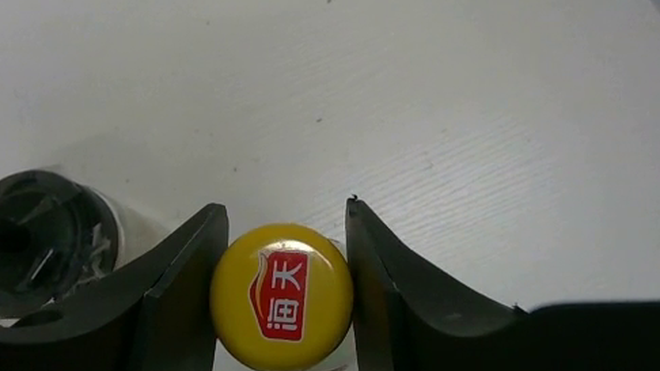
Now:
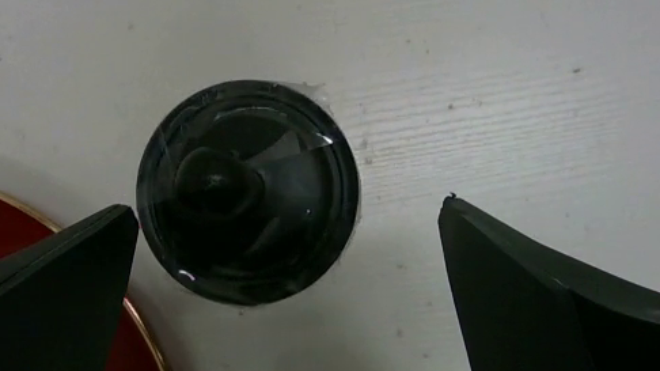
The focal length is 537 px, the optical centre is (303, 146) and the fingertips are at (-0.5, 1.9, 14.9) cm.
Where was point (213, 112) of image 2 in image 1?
out of view
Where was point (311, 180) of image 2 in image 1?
[64, 227]
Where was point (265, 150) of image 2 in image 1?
[31, 211]
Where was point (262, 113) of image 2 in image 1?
[29, 189]
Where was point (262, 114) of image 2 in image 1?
[29, 190]
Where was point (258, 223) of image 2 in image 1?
[31, 260]
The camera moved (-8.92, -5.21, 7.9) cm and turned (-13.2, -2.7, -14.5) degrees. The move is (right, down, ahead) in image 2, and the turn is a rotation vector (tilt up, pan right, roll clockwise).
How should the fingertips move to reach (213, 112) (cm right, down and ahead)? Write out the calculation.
In image 1: out of view, so can't triangulate
Estimated depth ≈ 14.7 cm
Right of the camera = (x - centre x) × depth / focal length = (213 - 303) × 14.7 / 537 = -2.5 cm
Down from the camera = (y - centre y) × depth / focal length = (112 - 146) × 14.7 / 537 = -0.9 cm
From the fingertips = (right, down, depth) - fingertips = (-2.5, -0.9, 14.7) - (-0.5, 1.9, 14.9) = (-2.0, -2.8, -0.2) cm
Would closing now pinch that exact spot? no
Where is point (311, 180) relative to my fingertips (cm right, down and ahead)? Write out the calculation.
In image 1: (64, 227)
Lens distortion: small
With the camera's turn undone = (64, 227) rotated by (13.2, 2.7, 14.5) degrees = (96, 45)
Parallax in x = 96 - 311 = -215 px
Pixels from centre = 96 - 303 = -207 px
Depth = (focal length × move right - pixels from centre × move ahead) / parallax = (537 × (-8.92) - (-207) × 7.9) / (-215) = (-4790.04 - (-1635.3)) / (-215) = -3154.74 / (-215) = 14.7 cm
Right of the camera = (x - centre x) × depth / focal length = (311 - 303) × 14.7 / 537 = 0.2 cm
Down from the camera = (y - centre y) × depth / focal length = (180 - 146) × 14.7 / 537 = 0.9 cm
From the fingertips = (right, down, depth) - fingertips = (0.2, 0.9, 14.7) - (-0.5, 1.9, 14.9) = (0.7, -1.0, -0.2) cm
Would closing now pinch that exact spot? maybe
